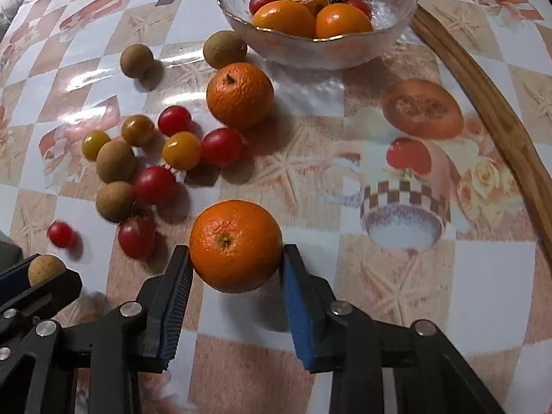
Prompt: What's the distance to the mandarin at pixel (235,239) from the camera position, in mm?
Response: 106

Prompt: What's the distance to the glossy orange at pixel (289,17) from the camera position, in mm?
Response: 140

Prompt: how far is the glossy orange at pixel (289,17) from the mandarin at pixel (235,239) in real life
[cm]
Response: 12.1

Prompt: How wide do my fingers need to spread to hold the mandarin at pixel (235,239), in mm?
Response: 37

